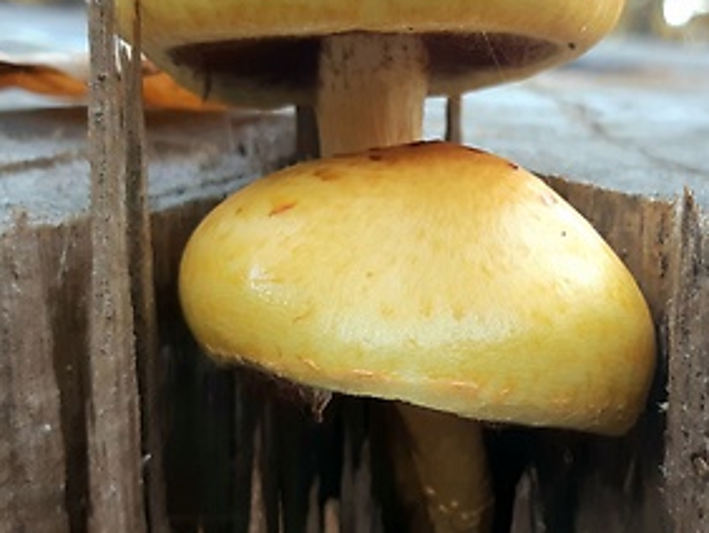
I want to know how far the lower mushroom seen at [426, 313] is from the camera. 6.4 inches, roughly.
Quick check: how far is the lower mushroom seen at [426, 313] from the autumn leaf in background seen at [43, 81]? Somewhere around 4.0 inches.
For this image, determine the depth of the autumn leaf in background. Maybe 9.3 inches.
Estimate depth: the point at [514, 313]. Estimated at 6.5 inches.
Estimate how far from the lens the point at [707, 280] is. It's about 6.5 inches away.
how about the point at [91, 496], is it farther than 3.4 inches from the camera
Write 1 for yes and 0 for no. 1
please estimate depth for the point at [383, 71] Maybe 7.6 inches.
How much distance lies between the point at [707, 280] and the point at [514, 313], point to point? Close to 0.8 inches.
